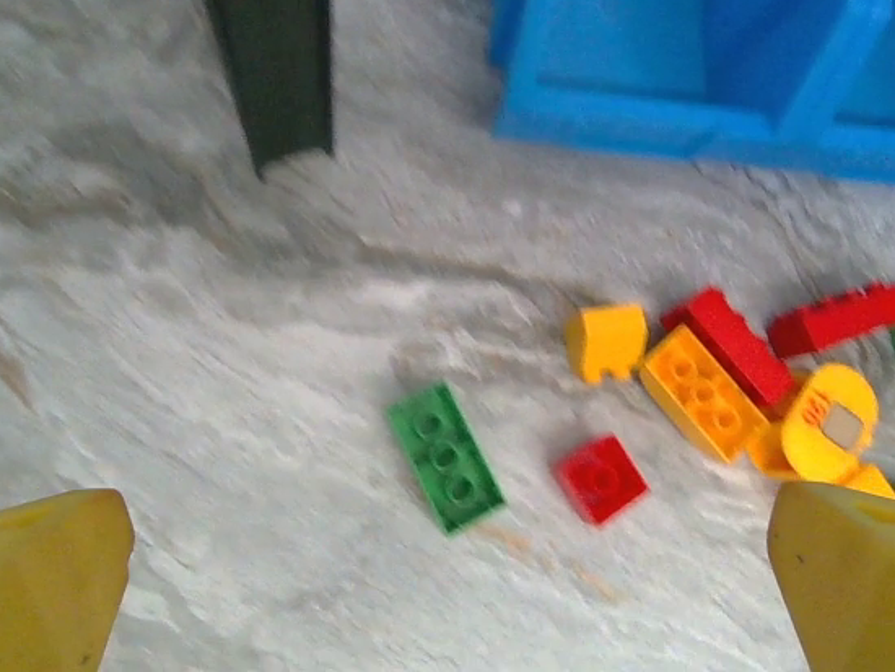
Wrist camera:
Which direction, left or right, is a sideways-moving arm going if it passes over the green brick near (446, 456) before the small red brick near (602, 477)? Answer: right
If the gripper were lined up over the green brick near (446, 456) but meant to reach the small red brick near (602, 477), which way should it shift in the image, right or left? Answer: right
